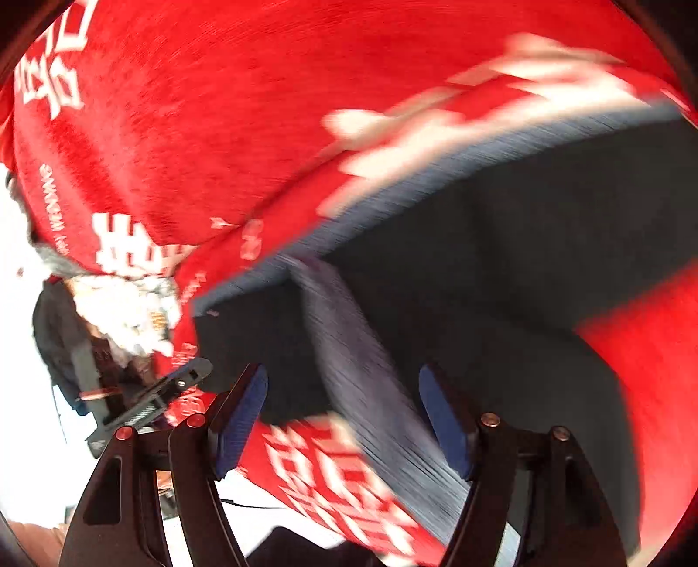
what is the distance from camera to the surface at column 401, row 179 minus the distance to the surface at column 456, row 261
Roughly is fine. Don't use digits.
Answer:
four centimetres
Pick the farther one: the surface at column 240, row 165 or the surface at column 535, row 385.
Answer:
the surface at column 240, row 165
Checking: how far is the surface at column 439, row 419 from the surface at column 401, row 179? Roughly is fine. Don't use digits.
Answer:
twenty centimetres
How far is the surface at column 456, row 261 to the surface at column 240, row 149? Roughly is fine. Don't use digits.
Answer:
twenty-four centimetres
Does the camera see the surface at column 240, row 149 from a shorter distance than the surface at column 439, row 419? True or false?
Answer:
false
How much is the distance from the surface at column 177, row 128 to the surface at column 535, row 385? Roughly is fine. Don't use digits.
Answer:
thirty-nine centimetres
